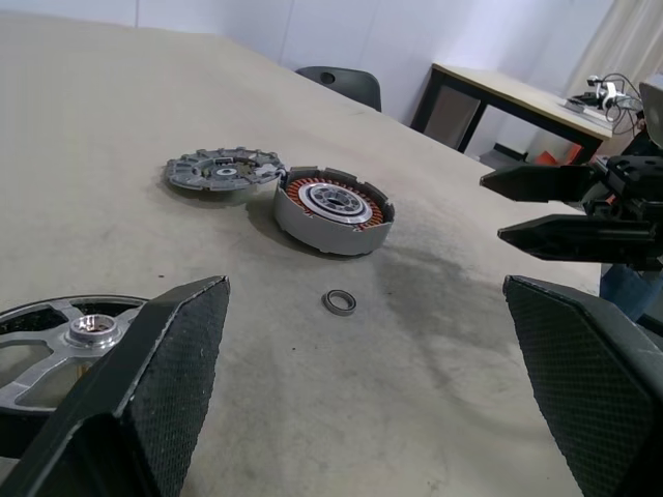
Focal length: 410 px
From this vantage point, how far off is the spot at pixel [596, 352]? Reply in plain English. About 6.9 cm from the camera.
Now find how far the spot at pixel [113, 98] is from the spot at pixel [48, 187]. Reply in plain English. Best guess: 18.4 cm.
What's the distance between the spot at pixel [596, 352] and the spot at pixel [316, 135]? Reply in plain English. Just about 45.3 cm.
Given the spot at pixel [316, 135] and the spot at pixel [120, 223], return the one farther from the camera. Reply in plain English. The more distant is the spot at pixel [316, 135].
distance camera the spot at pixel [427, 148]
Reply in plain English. Close to 58.6 cm.
